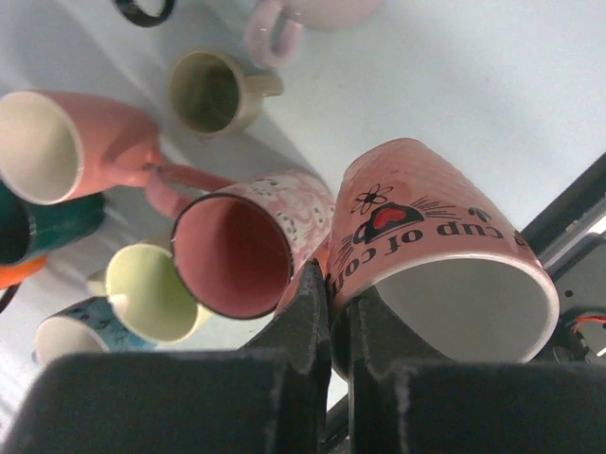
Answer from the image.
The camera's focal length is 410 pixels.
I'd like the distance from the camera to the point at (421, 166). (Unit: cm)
Roughly 13.9 centimeters
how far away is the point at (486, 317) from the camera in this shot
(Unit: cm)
Roughly 13.5 centimeters
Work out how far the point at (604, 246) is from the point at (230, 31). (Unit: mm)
Roughly 345 millimeters
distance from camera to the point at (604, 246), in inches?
Roughly 11.4 inches
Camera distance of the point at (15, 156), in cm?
Roughly 33.5 centimeters
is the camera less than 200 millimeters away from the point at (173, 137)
No
